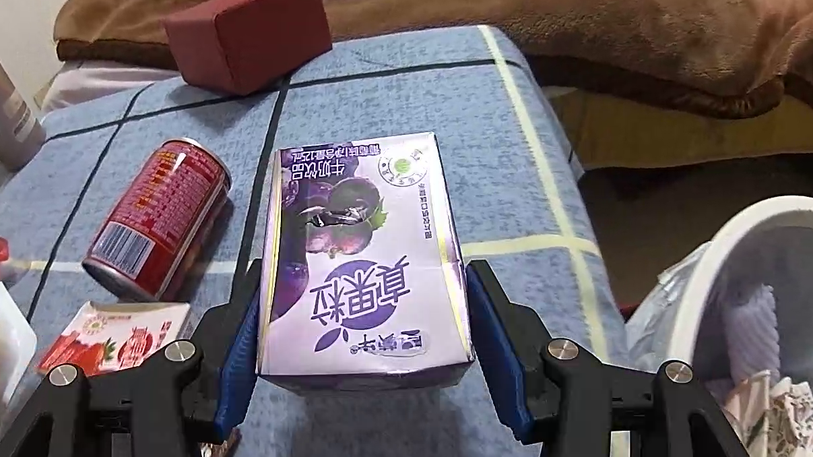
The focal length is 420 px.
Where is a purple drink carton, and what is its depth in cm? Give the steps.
Pixel: (366, 253)
Endpoints: (261, 269), (462, 257)
Size in the image = sqrt((462 - 261)**2 + (269 - 257)**2) = 201 px
Physical size ~ 5.0 cm
Depth = focal length * physical size / size in the image = 420 * 5.0 / 201 = 10.4 cm
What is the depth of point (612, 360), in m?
0.128
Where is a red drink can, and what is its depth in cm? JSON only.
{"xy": [157, 217], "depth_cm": 17.4}
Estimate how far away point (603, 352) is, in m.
0.131
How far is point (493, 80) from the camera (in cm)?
26.1
